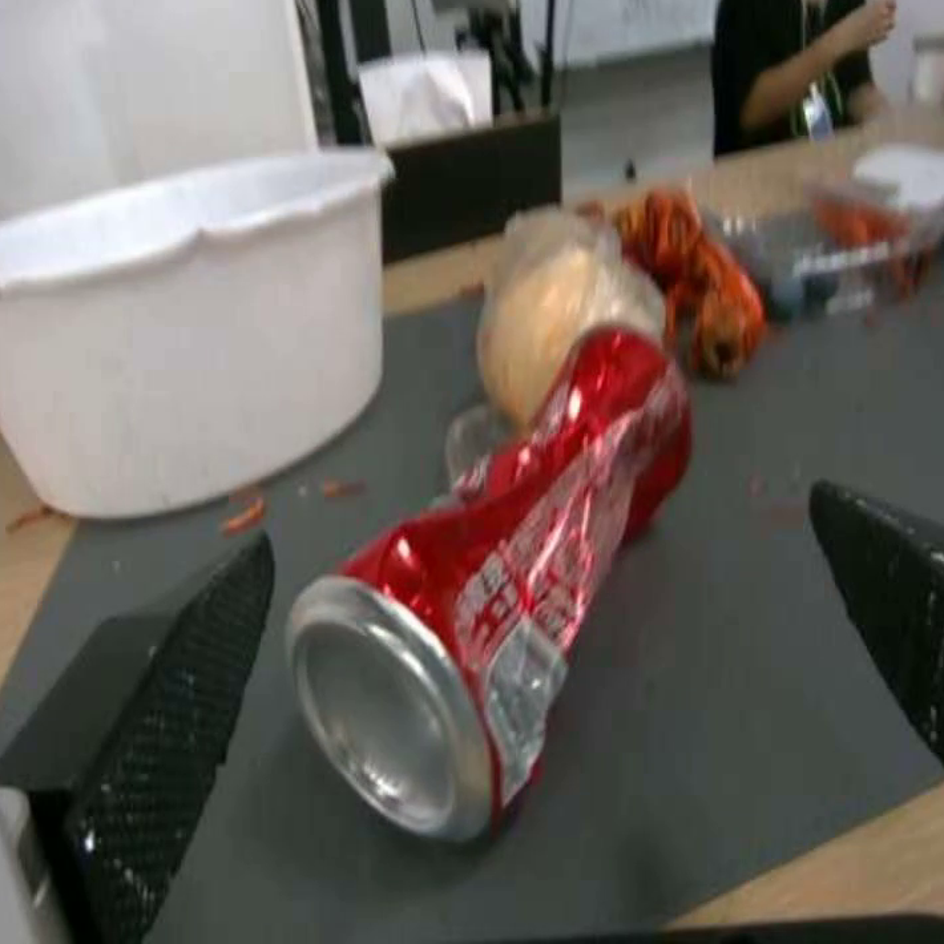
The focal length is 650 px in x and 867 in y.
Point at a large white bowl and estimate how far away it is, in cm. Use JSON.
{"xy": [166, 337], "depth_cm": 25.3}
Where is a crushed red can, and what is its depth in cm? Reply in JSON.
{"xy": [428, 649], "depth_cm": 12.3}
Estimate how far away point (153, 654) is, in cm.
8.4
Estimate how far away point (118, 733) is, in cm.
7.5
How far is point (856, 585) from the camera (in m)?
0.105
